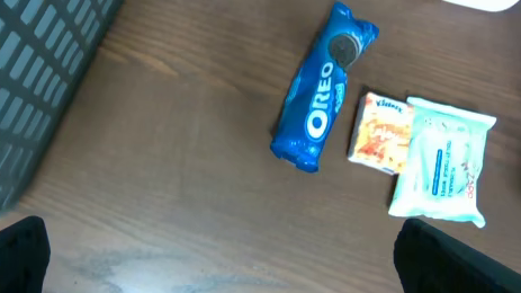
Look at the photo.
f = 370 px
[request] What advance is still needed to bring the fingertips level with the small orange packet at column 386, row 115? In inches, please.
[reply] 10.2 in
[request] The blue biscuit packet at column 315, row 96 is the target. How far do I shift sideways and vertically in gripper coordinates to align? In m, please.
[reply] right: 0.100 m, down: 0.085 m
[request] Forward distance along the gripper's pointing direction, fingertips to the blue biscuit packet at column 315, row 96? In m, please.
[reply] 0.277 m
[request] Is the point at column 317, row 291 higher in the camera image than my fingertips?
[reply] no
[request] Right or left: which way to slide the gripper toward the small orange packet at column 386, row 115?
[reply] right
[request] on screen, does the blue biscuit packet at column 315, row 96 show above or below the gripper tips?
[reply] above
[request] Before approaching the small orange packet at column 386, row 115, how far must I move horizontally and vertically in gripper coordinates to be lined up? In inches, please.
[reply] right: 6.7 in, down: 3.8 in
